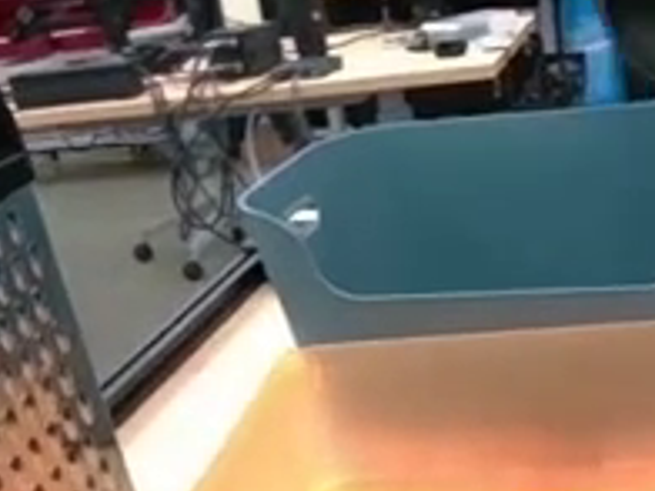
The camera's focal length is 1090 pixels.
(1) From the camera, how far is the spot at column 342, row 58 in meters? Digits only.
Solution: 2.46
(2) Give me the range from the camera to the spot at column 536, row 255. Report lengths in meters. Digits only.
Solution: 0.65
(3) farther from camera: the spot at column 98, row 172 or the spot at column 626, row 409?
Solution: spot at column 98, row 172
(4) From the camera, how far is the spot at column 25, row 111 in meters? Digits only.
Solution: 2.44
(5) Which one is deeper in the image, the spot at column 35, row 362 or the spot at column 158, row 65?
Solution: spot at column 158, row 65
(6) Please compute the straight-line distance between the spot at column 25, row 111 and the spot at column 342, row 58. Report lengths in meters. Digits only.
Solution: 0.69
